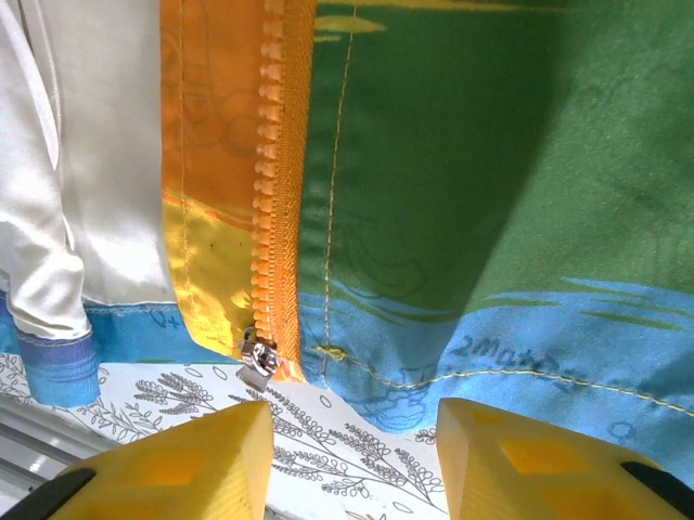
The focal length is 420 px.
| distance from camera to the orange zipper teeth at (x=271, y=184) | 3.3in |
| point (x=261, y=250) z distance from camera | 3.6in |
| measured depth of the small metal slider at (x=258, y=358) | 4.0in |
